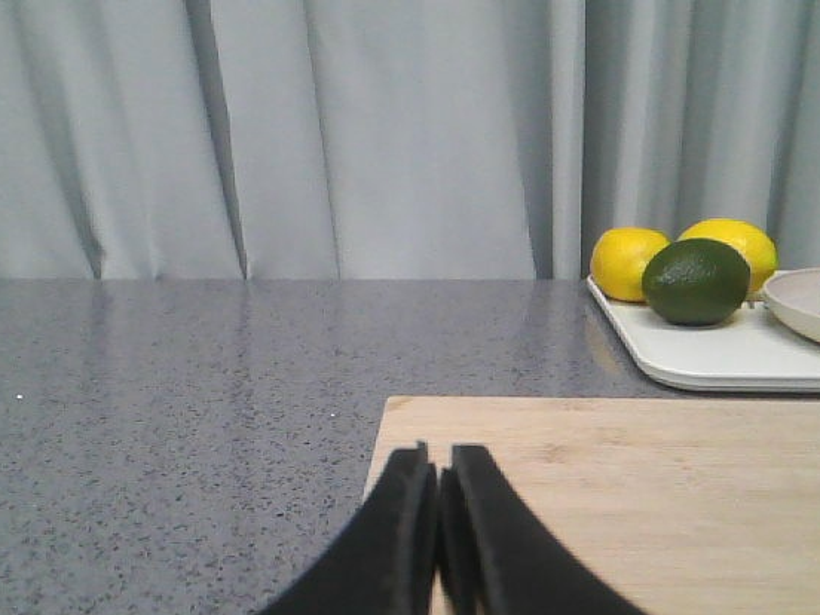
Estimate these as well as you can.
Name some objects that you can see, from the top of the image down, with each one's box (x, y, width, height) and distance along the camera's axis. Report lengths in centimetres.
yellow lemon: [679, 218, 99, 79]; 59.0 cm
yellow lemon: [590, 227, 80, 75]; 59.3 cm

